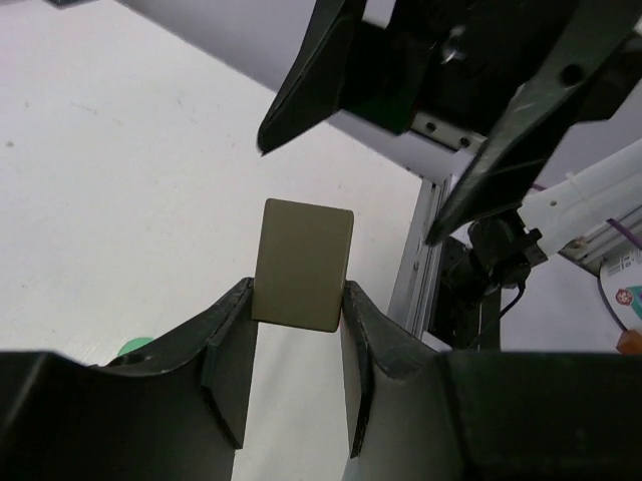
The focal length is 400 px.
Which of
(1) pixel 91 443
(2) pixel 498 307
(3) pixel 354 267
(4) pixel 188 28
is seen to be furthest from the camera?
(4) pixel 188 28

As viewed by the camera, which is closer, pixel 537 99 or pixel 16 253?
pixel 537 99

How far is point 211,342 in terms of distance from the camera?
0.282 ft

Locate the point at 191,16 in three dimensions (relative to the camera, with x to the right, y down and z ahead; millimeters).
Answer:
(-232, -433, 740)

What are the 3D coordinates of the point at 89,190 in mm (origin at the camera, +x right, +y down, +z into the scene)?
(-253, -60, 441)

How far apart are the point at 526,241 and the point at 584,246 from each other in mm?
394

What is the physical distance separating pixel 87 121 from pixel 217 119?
17.9 cm

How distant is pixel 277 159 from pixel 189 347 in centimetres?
54.4

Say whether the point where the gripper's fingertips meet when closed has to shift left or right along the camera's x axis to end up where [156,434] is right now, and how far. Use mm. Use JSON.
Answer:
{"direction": "left", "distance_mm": 18}

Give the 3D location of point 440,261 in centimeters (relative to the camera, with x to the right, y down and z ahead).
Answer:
(19.0, 2.5, 58.6)

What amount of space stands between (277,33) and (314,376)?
603 millimetres

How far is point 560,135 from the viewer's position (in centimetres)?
17.1

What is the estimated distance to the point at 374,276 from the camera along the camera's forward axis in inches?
21.04

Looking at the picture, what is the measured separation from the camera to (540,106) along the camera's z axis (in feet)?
0.482

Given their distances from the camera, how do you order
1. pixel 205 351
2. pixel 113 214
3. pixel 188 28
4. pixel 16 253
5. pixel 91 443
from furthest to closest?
pixel 188 28 > pixel 113 214 > pixel 16 253 > pixel 205 351 > pixel 91 443

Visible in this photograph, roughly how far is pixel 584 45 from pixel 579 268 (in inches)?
29.44

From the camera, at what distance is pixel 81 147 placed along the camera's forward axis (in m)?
0.474

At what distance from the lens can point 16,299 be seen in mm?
346

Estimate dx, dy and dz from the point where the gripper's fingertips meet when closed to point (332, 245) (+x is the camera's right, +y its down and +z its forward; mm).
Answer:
(12, -17, -19)

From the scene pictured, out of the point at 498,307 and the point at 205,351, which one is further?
the point at 498,307

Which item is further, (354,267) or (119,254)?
(354,267)

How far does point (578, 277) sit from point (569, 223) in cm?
37.5

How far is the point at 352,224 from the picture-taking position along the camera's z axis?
130mm

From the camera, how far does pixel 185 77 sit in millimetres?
642

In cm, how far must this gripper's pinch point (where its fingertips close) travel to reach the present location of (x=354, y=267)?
38.5

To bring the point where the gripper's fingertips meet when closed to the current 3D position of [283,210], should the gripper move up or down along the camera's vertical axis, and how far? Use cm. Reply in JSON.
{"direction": "up", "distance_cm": 2.8}

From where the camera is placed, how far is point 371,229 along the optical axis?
0.590 meters
